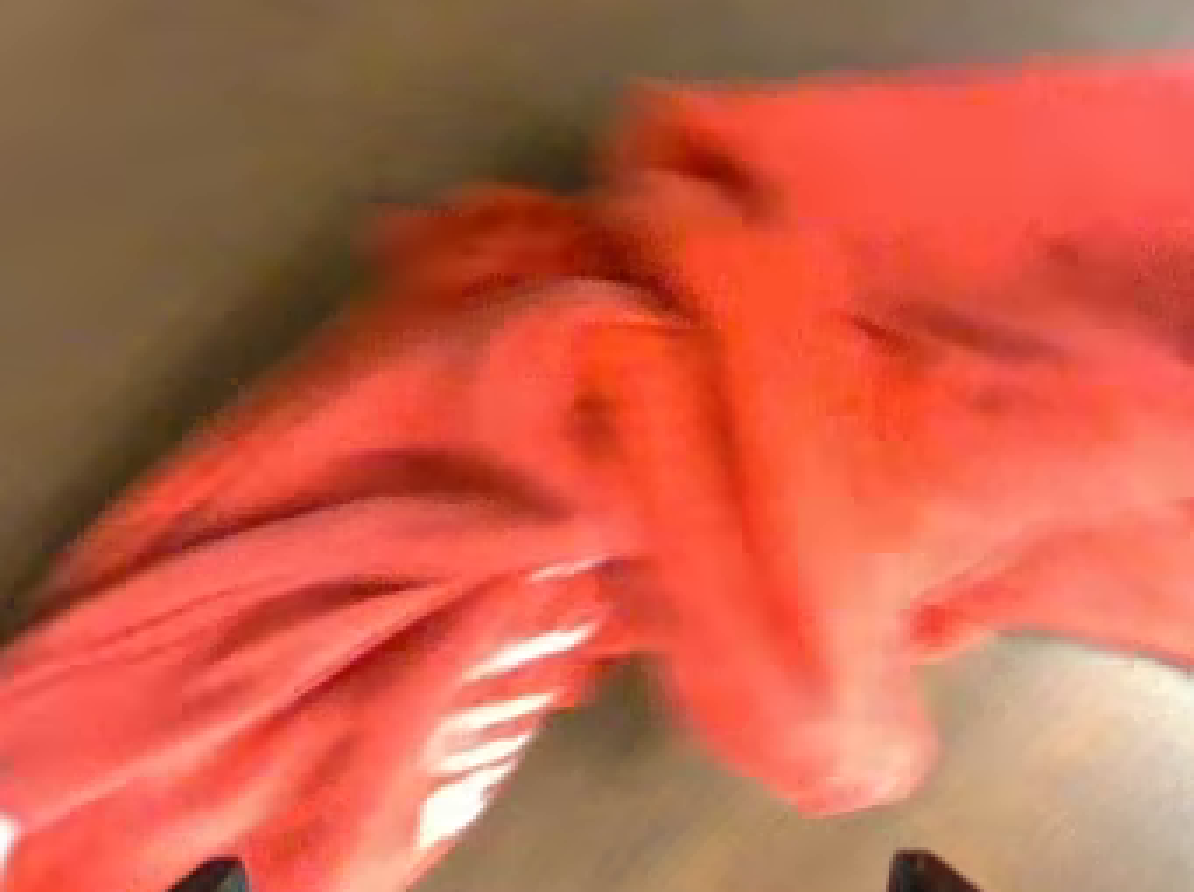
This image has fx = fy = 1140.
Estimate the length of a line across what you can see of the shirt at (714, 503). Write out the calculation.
Physical size ≈ 18.9 cm
Opposite edges: (610, 144), (803, 809)
Apparent size = sqrt((803 - 610)^2 + (809 - 144)^2) = 692 px
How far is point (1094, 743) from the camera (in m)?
0.344
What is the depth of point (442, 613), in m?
0.265
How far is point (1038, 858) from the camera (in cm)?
34.3
